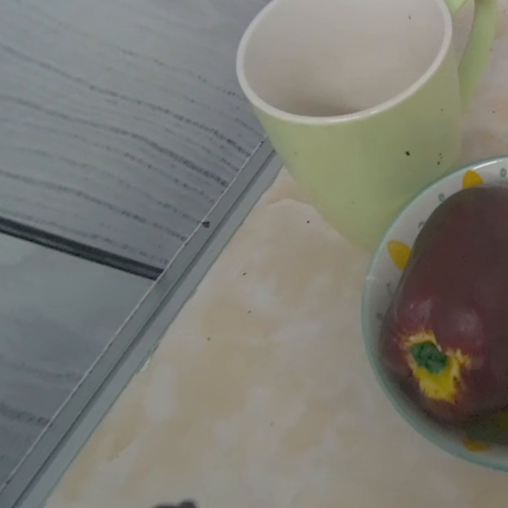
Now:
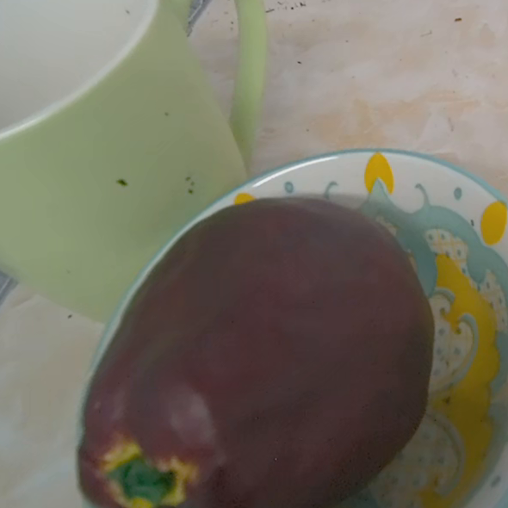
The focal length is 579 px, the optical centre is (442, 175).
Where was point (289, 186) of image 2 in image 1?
[503, 172]
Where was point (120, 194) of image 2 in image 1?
[404, 161]
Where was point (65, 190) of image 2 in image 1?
[377, 154]
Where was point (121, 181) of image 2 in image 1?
[407, 153]
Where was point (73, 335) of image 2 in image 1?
[311, 236]
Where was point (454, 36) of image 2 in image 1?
out of view
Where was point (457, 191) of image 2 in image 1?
out of view
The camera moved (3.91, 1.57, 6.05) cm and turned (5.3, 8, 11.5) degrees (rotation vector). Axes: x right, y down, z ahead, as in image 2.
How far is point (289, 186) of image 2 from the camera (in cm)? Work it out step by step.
Match in image 1: (503, 172)
Lens distortion: small
With the camera's turn undone = (503, 172) rotated by (-5.3, -8, -11.5) degrees = (426, 221)
Disparity in x = 426 - 289 = 137 px
Pixels from centre = 426 - 442 = -16 px
Depth = (focal length · move right - pixels from centre · move ahead) / disparity = (579 · 3.91 - (-16) · 6.05) / 137 = (2263.89 - (-96.8)) / 137 = 2360.69 / 137 = 17.2 cm
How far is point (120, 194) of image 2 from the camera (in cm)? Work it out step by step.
Match in image 1: (404, 161)
Lens distortion: small
With the camera's turn undone = (404, 161) rotated by (-5.3, -8, -11.5) degrees = (325, 231)
Disparity in x = 325 - 120 = 205 px
Pixels from centre = 325 - 442 = -117 px
Depth = (focal length · move right - pixels from centre · move ahead) / disparity = (579 · 3.91 - (-117) · 6.05) / 205 = (2263.89 - (-707.85)) / 205 = 2971.74 / 205 = 14.5 cm
